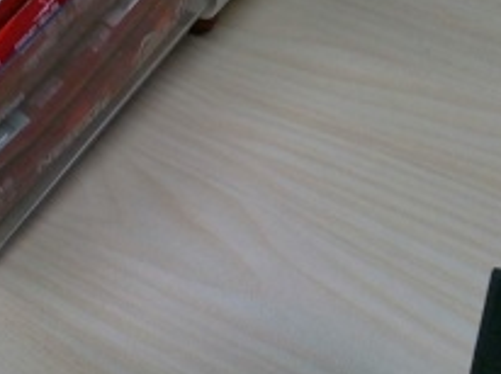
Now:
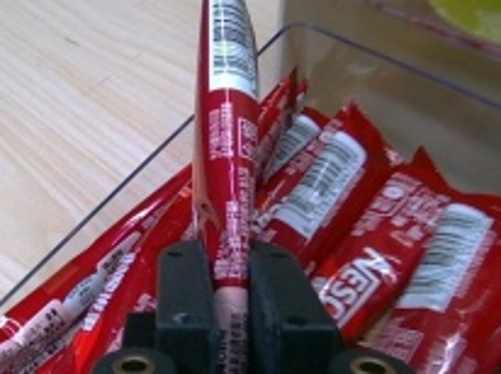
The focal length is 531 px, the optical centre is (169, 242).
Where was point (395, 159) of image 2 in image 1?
out of view
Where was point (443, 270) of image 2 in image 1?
out of view
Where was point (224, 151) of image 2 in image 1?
out of view
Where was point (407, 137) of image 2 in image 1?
out of view
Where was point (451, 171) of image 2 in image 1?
out of view
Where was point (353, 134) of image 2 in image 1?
out of view
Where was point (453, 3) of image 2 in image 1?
out of view
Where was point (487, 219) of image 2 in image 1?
out of view
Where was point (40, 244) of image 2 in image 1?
out of view
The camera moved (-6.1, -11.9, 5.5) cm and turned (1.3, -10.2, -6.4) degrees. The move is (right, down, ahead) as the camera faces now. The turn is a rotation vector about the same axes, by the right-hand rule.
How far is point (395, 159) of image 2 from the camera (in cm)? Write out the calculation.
Match in image 1: out of view, so can't triangulate
Estimated depth ≈ 16.6 cm
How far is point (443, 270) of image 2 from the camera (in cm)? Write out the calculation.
Match in image 1: out of view, so can't triangulate
Estimated depth ≈ 12.7 cm
